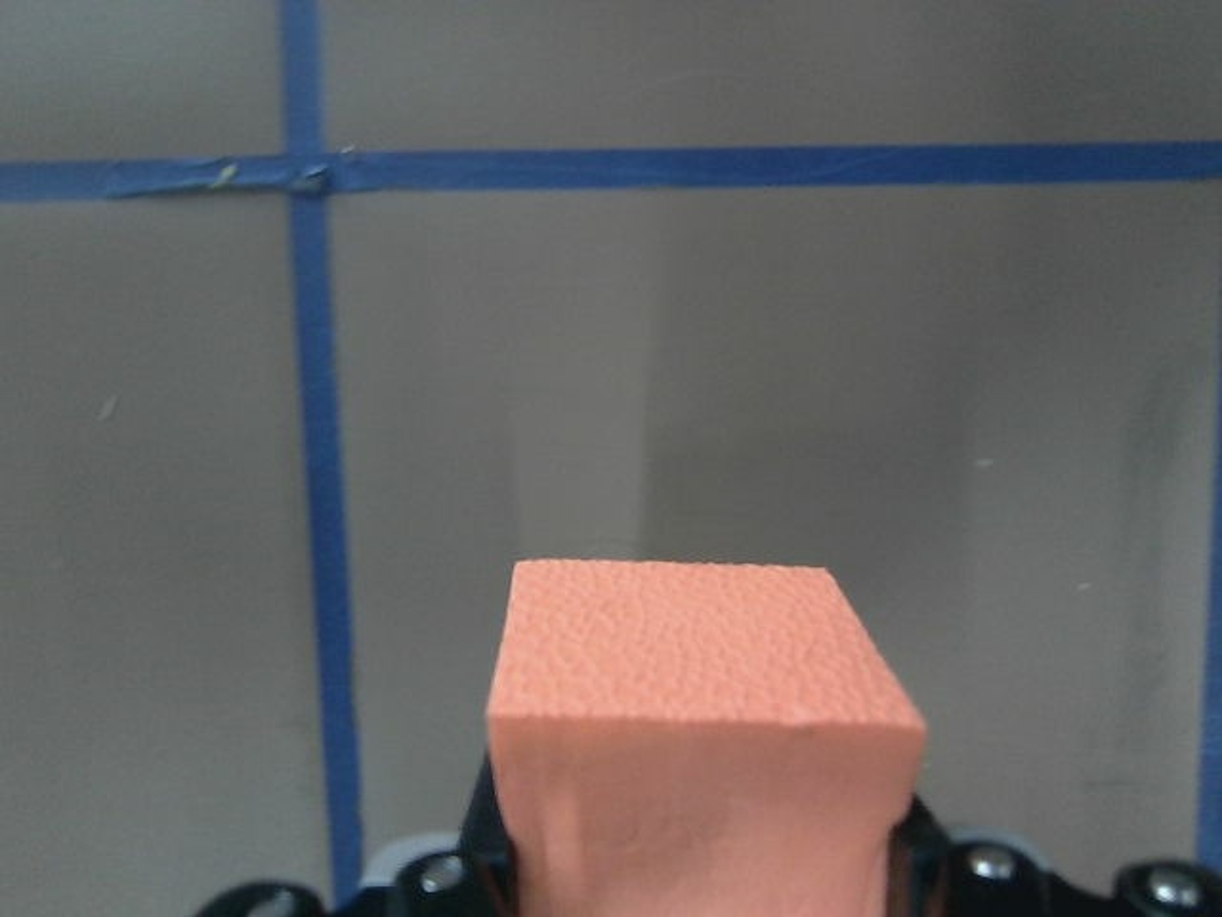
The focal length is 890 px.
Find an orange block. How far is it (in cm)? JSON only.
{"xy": [707, 736], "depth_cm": 11.6}
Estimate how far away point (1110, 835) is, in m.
0.25
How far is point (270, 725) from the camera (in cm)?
23.9
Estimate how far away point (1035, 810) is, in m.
0.25
